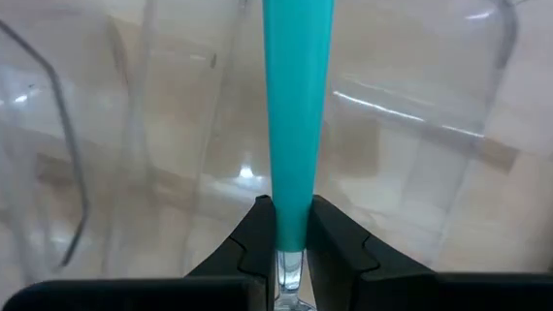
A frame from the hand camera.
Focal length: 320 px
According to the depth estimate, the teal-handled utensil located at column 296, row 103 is 8 cm from the camera.
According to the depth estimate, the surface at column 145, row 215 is 19 cm from the camera.
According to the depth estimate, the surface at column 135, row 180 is 19 cm from the camera.
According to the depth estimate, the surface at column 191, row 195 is 19 cm from the camera.
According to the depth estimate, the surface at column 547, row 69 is 17 cm from the camera.
